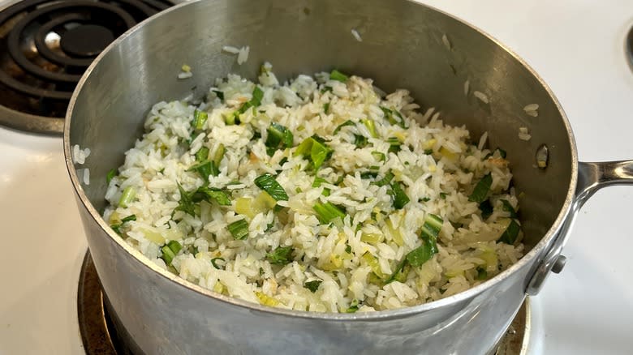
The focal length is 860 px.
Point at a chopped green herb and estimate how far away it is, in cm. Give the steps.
Position in the image: (314, 151)
Opposite edges: (300, 143), (329, 158)
Span in the image = √((329 − 300)² + (158 − 143)²) = 33 px
Actual span ≈ 1.4 cm
Distance from the camera = focal length × actual span ÷ span in the image = 860 × 1.4 ÷ 33 = 36.5 cm
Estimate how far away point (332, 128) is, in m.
0.40
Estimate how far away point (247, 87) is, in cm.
41.0
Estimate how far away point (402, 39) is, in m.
0.40
